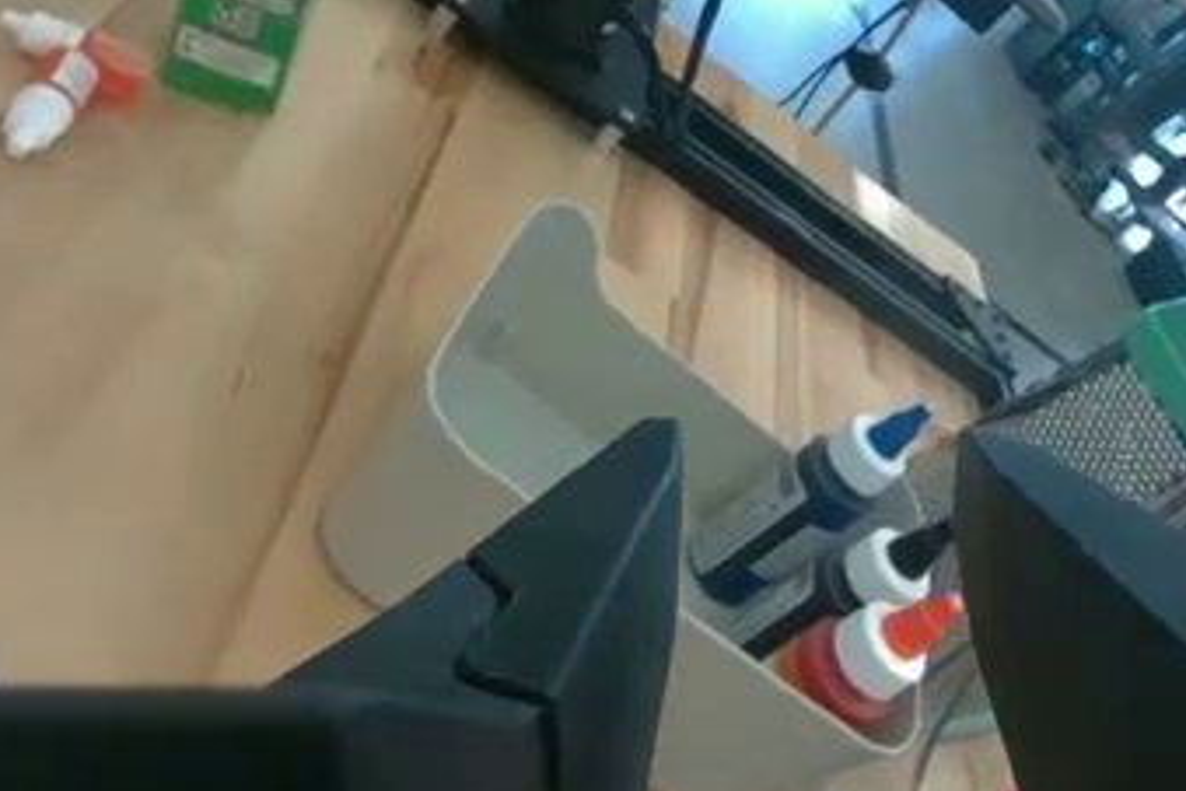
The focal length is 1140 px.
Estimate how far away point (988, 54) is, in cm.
512.3
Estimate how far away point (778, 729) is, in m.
0.35
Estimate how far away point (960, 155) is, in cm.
404.3
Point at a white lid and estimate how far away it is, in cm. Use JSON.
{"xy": [872, 666], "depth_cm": 34.5}
